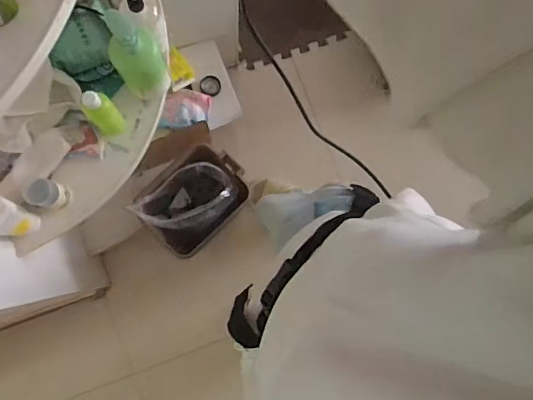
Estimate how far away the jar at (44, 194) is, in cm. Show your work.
Edge pixels: (24, 195), (70, 194)
True span ≈ 8.1 cm
Span in the image = √((70 - 24)² + (195 - 194)²) = 46 px
Focal length ≈ 470 px
Distance = focal length × true span / span in the image = 470 × 8.1 / 46 = 82.8 cm
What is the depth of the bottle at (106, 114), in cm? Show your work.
Edge pixels: (85, 91), (118, 135)
True span ≈ 9.8 cm
Span in the image = √((118 - 85)² + (135 - 91)²) = 55 px
Distance = focal length × true span / span in the image = 470 × 9.8 / 55 = 83.7 cm
